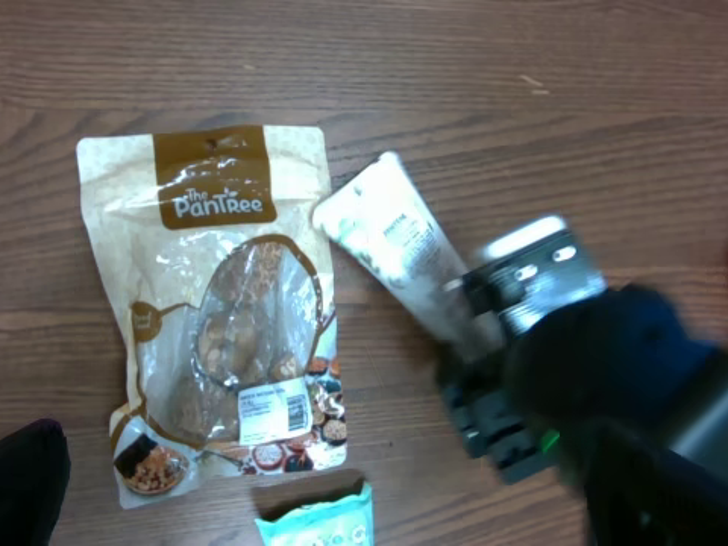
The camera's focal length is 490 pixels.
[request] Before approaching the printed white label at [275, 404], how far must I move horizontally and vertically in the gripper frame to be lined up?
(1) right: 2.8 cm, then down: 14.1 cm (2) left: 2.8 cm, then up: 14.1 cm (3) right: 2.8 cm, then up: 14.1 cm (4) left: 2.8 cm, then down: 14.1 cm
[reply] (4)
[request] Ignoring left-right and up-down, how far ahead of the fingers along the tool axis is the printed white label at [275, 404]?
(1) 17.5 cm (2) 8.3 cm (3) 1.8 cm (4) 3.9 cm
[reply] (1)
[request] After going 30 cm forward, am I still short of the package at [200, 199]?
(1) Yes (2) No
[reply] (2)
